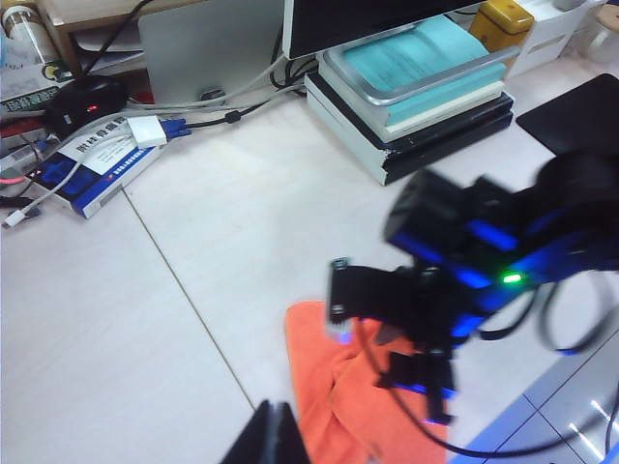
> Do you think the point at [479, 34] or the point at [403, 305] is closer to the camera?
The nearer one is the point at [403, 305].
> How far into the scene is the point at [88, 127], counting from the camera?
I'd estimate 0.607 m.
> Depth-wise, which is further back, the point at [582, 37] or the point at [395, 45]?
The point at [582, 37].
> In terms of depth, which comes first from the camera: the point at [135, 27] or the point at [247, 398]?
Should be the point at [247, 398].
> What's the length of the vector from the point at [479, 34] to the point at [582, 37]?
About 0.287 m, straight-line.
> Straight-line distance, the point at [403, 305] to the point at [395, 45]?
About 0.488 m apart.
